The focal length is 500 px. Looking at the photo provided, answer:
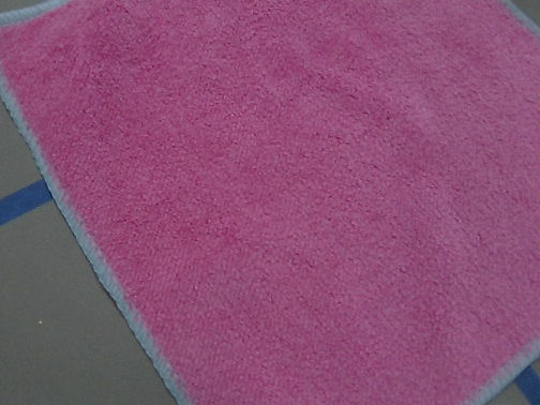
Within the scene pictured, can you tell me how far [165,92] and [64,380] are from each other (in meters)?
0.121

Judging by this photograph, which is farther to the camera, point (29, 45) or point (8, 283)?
point (29, 45)

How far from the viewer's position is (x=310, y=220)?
0.201 metres

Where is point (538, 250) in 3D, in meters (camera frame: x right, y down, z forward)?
(0.111, 0.020, 0.211)

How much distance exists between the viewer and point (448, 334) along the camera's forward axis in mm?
192

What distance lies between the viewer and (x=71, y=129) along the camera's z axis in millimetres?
200

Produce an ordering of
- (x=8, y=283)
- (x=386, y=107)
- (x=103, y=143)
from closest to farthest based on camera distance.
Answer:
(x=8, y=283)
(x=103, y=143)
(x=386, y=107)

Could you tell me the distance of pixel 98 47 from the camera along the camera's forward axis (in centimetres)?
21.4

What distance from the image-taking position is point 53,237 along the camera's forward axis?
0.615ft

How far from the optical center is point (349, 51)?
0.766 ft

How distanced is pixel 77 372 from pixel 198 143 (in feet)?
0.324

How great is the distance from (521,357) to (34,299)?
0.606 feet

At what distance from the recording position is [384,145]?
218 millimetres

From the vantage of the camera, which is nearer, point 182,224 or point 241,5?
point 182,224

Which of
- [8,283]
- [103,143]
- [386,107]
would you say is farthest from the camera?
[386,107]

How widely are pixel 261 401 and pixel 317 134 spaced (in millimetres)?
110

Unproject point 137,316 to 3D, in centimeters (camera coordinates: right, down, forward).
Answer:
(-4.9, 4.2, 18.0)

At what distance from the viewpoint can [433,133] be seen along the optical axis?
223 mm

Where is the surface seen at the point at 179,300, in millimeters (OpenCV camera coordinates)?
(-34, 36, 183)

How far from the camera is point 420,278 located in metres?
0.199

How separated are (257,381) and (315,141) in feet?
0.328

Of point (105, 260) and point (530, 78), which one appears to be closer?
point (105, 260)

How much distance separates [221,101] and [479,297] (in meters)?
0.133
